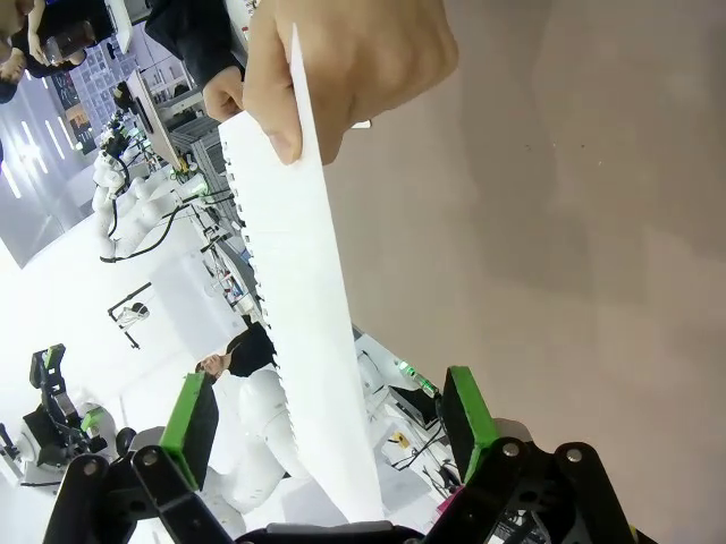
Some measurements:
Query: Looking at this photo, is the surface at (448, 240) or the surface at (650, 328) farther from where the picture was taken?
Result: surface at (448, 240)
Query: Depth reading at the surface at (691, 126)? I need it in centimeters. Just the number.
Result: 13.2
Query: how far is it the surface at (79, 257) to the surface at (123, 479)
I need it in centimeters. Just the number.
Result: 350.1
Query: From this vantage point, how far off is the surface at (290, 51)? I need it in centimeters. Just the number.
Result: 12.5
